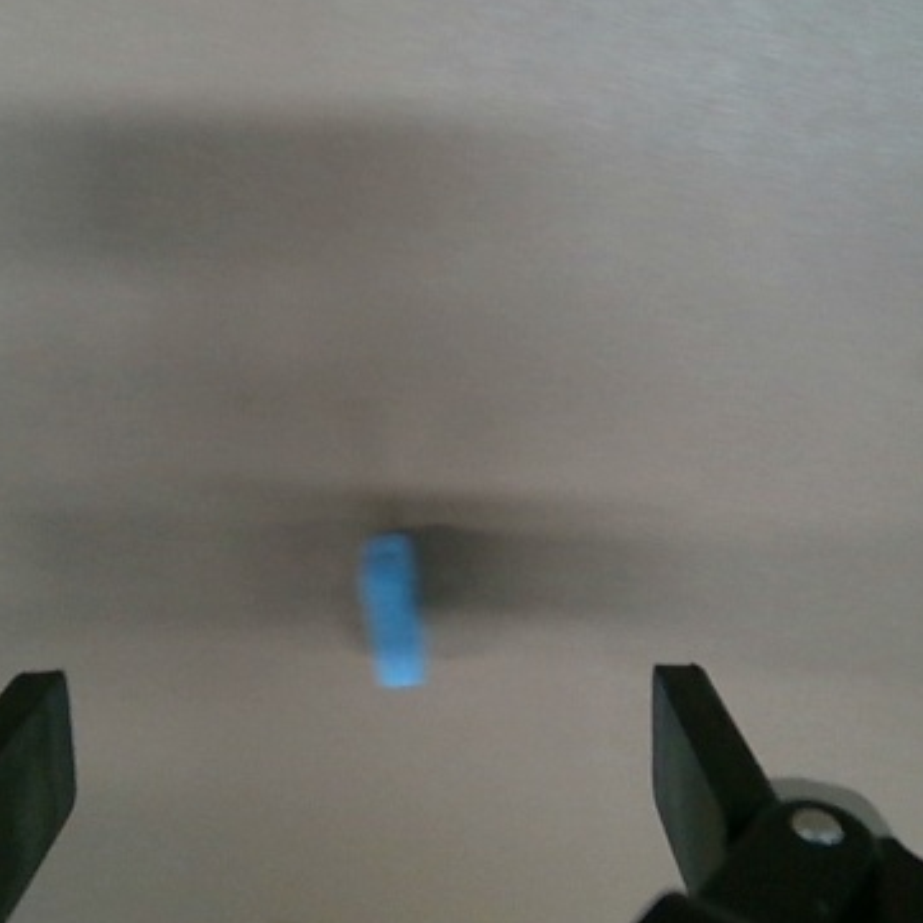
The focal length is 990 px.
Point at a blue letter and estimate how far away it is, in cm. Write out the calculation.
Position in the image: (399, 610)
Opposite edges: (383, 533), (400, 686)
Apparent span = √((400 − 383)² + (686 − 533)²) = 154 px
Physical span ≈ 3.3 cm
Depth = focal length × physical span / apparent span = 990 × 3.3 / 154 = 21.2 cm
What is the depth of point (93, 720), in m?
0.240
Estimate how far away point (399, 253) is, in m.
0.212
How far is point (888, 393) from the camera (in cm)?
21.4
